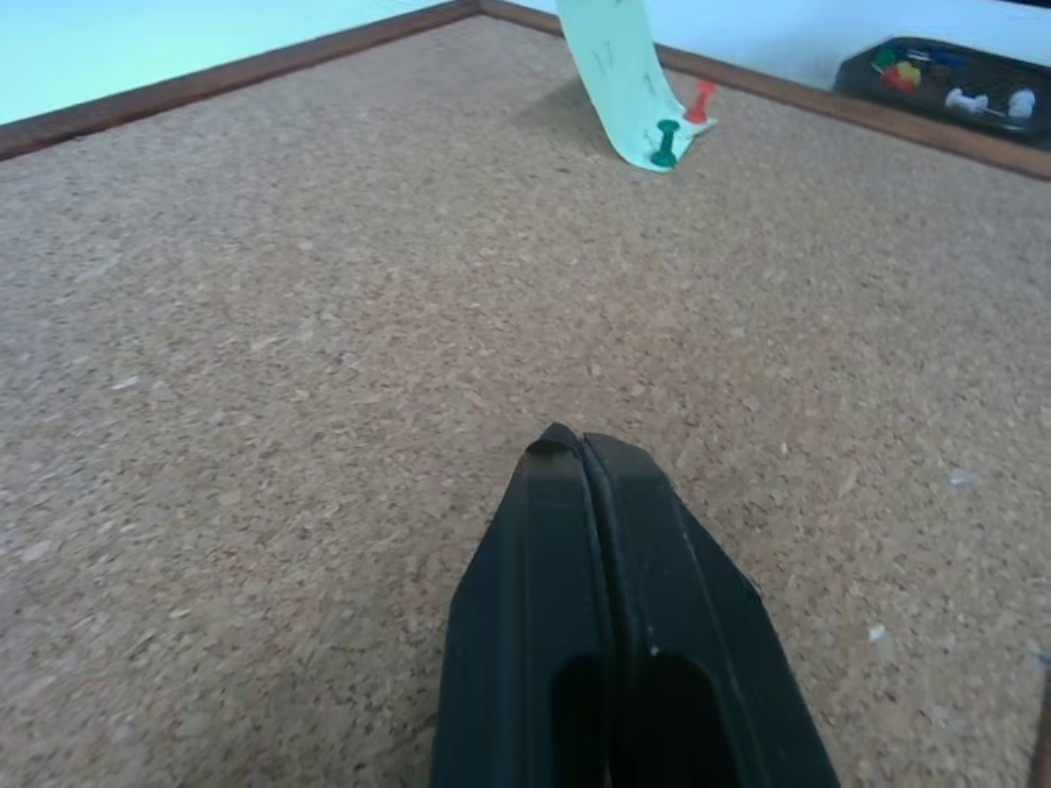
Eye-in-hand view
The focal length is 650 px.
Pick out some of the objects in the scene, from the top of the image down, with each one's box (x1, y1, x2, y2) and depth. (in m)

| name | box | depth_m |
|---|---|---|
| green paper strip | [557, 0, 714, 171] | 0.201 |
| green push pin | [872, 46, 897, 72] | 0.267 |
| red push pin | [685, 80, 716, 123] | 0.220 |
| white push pin | [946, 87, 989, 115] | 0.237 |
| white push pin | [1008, 89, 1036, 120] | 0.235 |
| green push pin | [650, 120, 680, 169] | 0.196 |

